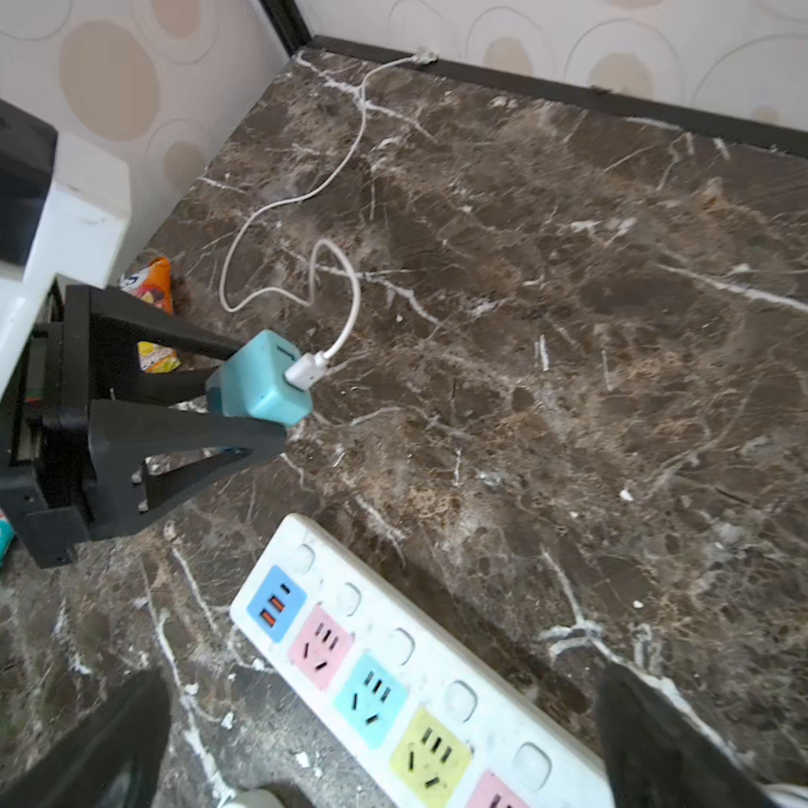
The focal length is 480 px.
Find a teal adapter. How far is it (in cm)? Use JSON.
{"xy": [251, 389], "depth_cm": 21.4}
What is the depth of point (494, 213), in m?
0.392
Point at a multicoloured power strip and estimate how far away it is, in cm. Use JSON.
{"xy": [484, 773], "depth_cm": 23.9}
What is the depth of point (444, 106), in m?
0.456
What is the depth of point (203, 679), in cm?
35.0
